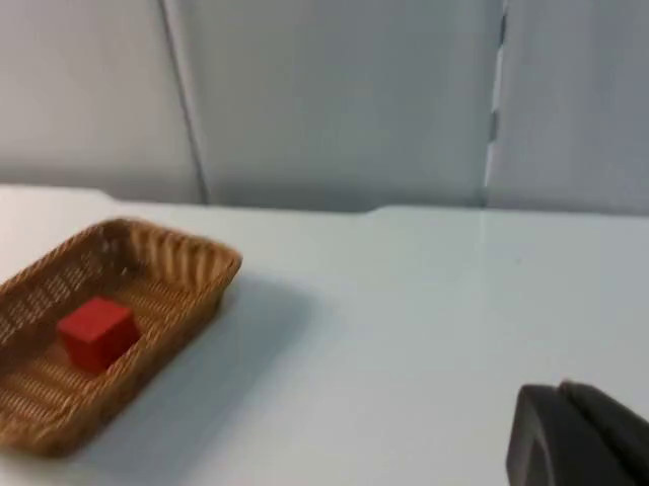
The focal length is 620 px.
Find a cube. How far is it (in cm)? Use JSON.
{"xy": [96, 331], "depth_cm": 58.3}
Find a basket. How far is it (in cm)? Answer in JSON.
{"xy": [172, 259], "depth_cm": 70.5}
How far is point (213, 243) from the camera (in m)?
0.676
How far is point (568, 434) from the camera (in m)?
0.096
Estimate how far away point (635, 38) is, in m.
0.691
